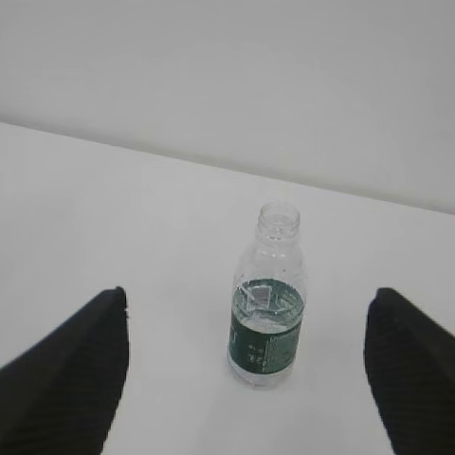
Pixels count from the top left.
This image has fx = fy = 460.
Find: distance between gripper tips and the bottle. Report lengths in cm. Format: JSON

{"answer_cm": 22.3}

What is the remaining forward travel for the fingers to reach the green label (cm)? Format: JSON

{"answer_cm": 19.0}

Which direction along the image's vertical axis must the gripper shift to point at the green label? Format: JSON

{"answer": "down"}

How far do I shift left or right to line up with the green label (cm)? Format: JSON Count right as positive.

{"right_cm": 1.6}

